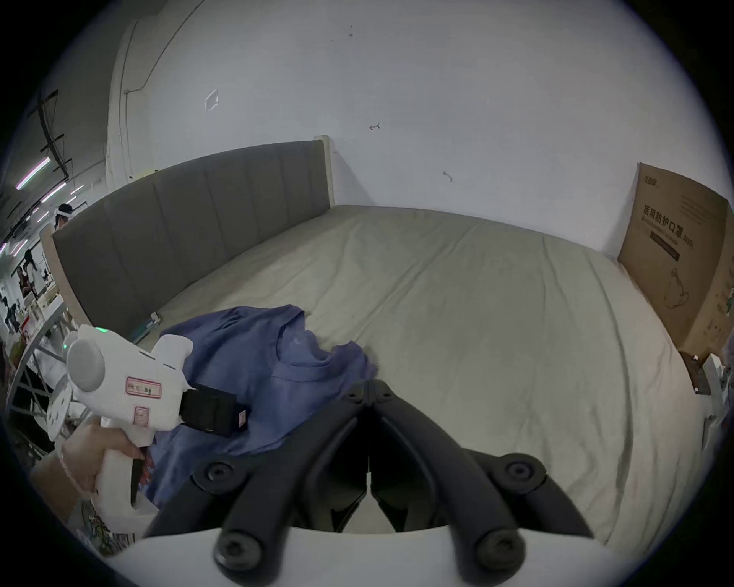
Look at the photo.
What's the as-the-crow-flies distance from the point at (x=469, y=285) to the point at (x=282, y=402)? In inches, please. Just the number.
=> 15.5
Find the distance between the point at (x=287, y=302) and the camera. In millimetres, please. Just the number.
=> 403
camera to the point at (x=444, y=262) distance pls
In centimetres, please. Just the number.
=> 49.6
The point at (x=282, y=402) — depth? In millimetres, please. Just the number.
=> 235
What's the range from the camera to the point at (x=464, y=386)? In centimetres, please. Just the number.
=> 24.0
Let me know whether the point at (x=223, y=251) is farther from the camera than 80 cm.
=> no
